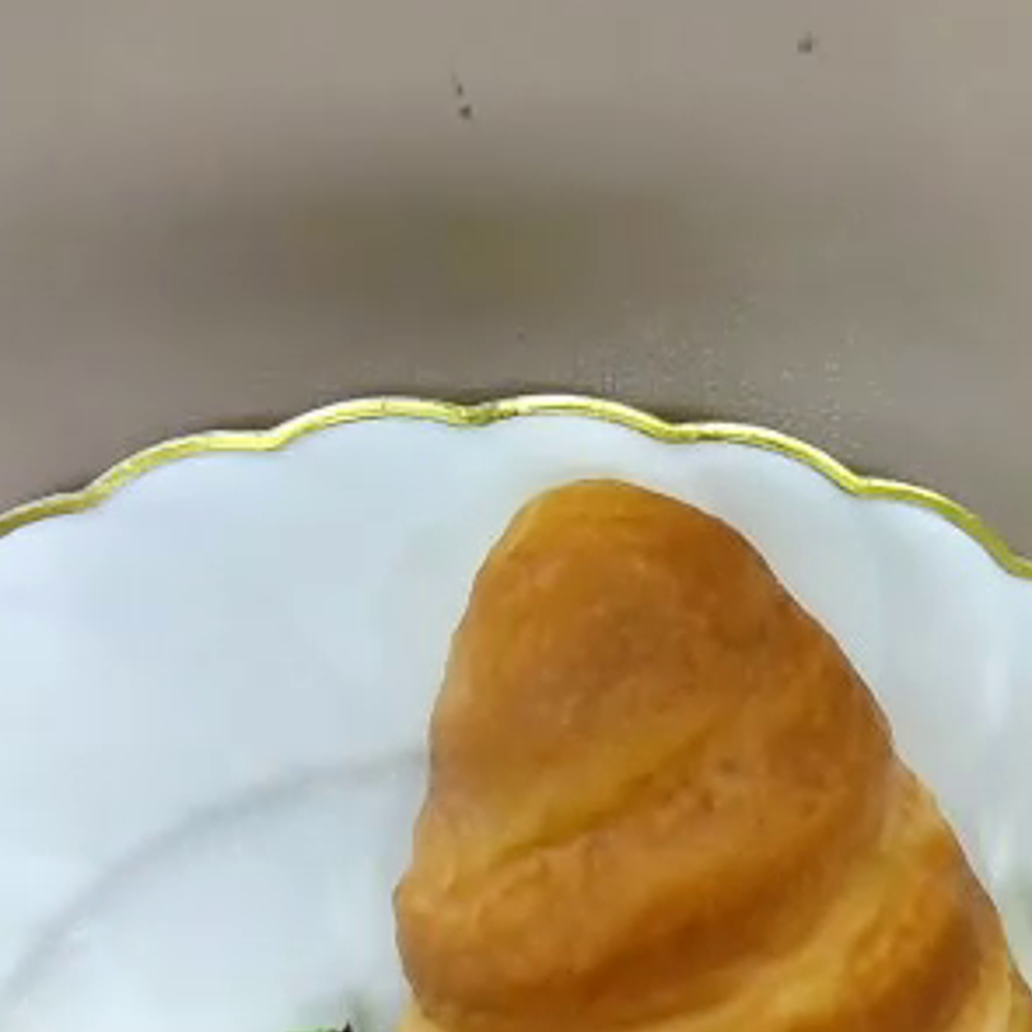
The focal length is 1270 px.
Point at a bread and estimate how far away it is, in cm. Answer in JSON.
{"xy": [704, 984], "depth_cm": 10.4}
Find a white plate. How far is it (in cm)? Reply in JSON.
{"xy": [61, 914], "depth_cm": 13.1}
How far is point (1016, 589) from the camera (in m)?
0.129
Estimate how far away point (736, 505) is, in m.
0.124
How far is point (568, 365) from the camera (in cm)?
13.1
